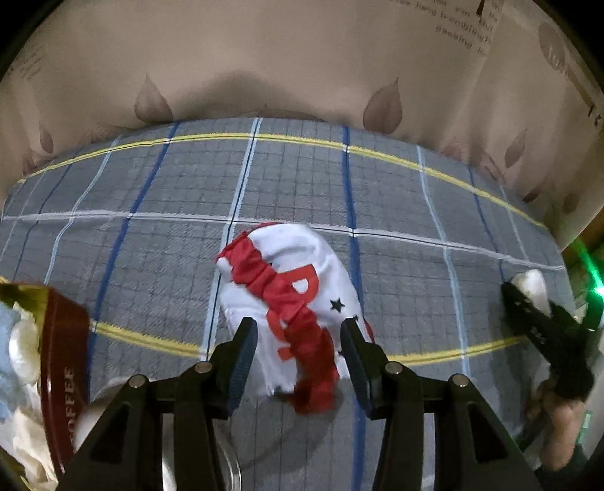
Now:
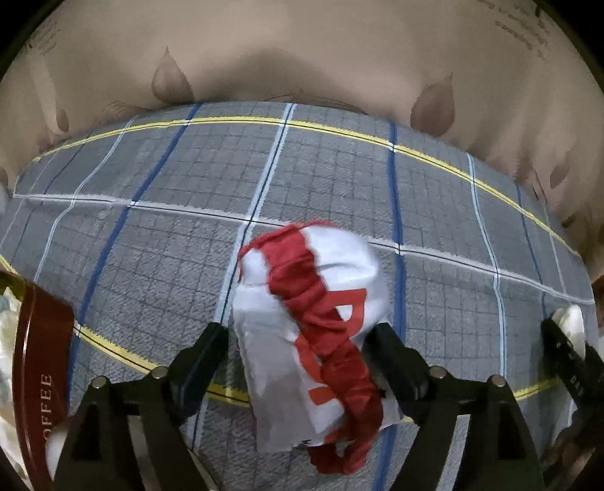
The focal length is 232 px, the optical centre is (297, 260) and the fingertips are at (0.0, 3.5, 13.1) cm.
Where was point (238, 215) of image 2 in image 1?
[221, 217]
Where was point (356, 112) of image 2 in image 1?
[314, 120]
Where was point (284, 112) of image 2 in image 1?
[252, 127]
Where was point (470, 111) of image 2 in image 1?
[416, 109]
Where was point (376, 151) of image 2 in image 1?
[332, 153]
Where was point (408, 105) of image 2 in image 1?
[360, 110]
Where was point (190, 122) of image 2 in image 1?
[172, 140]
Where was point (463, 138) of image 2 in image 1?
[411, 133]
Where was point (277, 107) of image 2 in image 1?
[246, 122]
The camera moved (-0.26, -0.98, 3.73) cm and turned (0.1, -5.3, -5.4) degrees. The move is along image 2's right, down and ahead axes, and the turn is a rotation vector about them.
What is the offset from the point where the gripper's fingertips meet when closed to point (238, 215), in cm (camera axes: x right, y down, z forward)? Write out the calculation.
In image 1: (221, 217)
Lens distortion: too large to triangulate
Estimated depth ≈ 13.9 cm
Right of the camera ≈ -3.7 cm
Down from the camera ≈ -2.7 cm
From the fingertips = (right, down, depth) - fingertips = (-3.7, -2.7, 13.9) - (0.0, 3.5, 13.1) = (-3.7, -6.2, 0.8) cm
Between the fingers? no
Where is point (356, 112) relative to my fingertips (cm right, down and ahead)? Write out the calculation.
In image 1: (314, 120)
Lens distortion: too large to triangulate
Estimated depth ≈ 18.4 cm
Right of the camera ≈ 5.6 cm
Down from the camera ≈ -14.1 cm
From the fingertips = (right, down, depth) - fingertips = (5.6, -14.1, 18.4) - (0.0, 3.5, 13.1) = (5.6, -17.6, 5.3) cm
Between the fingers? no
